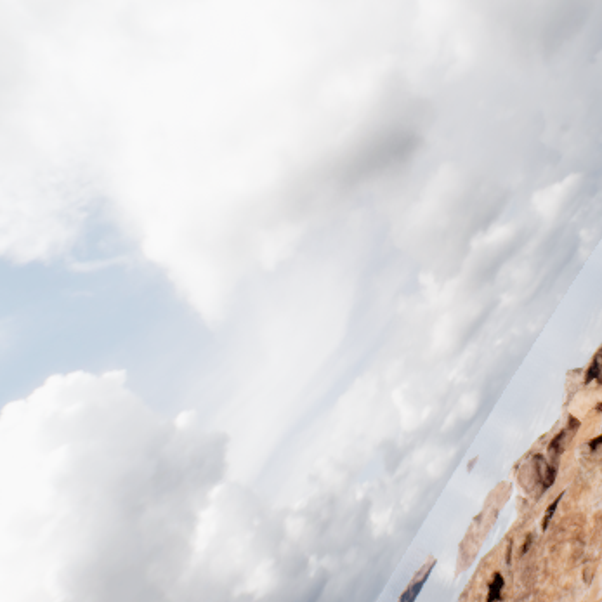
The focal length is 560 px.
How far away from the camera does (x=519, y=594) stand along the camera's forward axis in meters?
44.2

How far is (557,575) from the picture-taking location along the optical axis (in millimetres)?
40734

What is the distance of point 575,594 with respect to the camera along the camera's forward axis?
1435 inches

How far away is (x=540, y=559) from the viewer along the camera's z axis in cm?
4538

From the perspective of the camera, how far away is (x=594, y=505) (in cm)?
4291

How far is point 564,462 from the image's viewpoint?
6846cm

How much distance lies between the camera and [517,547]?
177 ft

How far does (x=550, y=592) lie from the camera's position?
1564 inches
